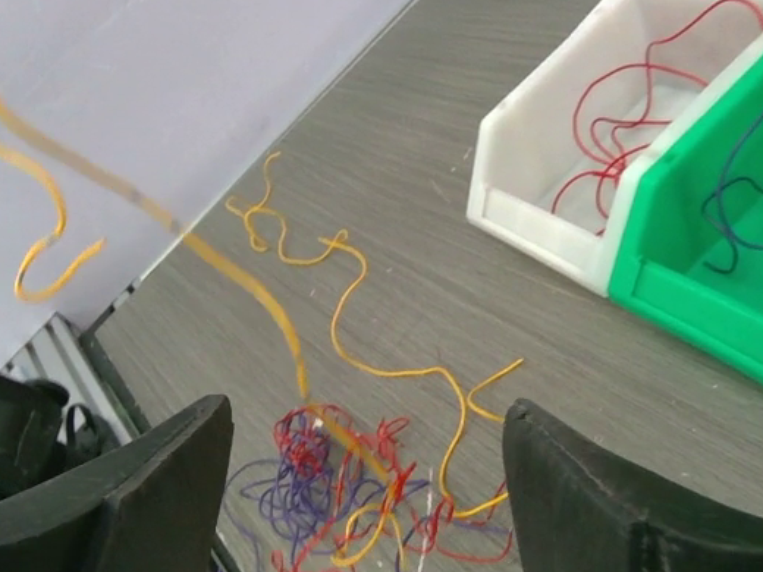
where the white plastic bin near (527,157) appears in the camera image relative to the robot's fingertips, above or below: above
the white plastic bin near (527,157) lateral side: right
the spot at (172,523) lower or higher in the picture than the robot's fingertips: lower
